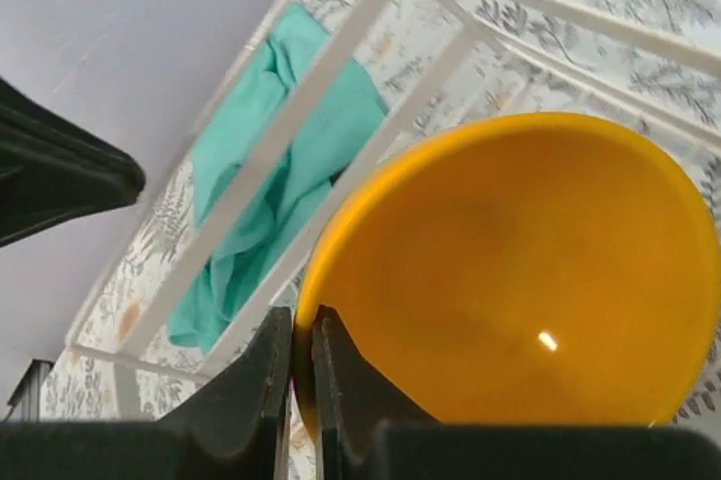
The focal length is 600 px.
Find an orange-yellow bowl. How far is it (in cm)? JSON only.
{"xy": [523, 267], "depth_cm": 17.2}
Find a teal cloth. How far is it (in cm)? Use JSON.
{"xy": [348, 115], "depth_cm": 38.9}
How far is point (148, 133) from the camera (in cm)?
69.2
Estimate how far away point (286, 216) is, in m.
0.423
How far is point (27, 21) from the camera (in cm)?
58.5
